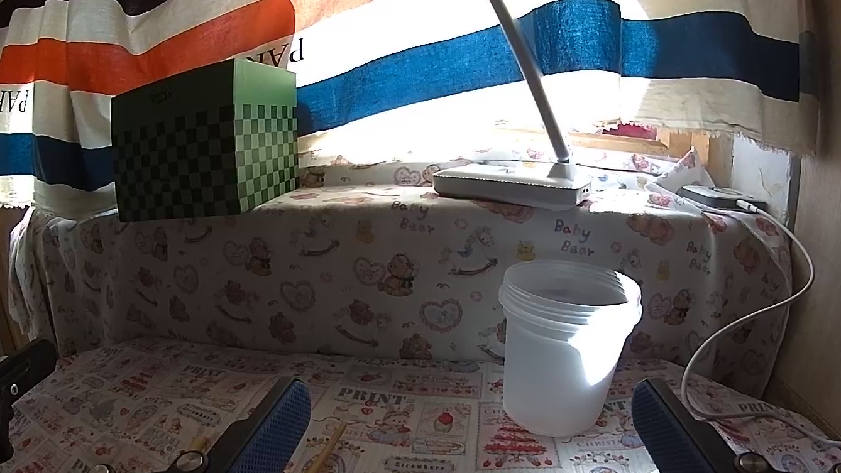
[request] Work out how far the translucent white plastic jar at column 567, row 347 is from the camera's viewpoint. Answer in a sentence.
[reply] I'd say 0.220 meters.
[request] Find the true width of the translucent white plastic jar at column 567, row 347. Tell me briefly.
[reply] Something like 0.078 meters.
[request] what's the real distance the translucent white plastic jar at column 567, row 347 to the white desk lamp at column 516, row 184
Answer in a sentence.
[reply] The distance is about 0.136 meters.
[request] Report the depth value at the white desk lamp at column 516, row 184. Answer in a sentence.
[reply] I'd say 0.295 meters.
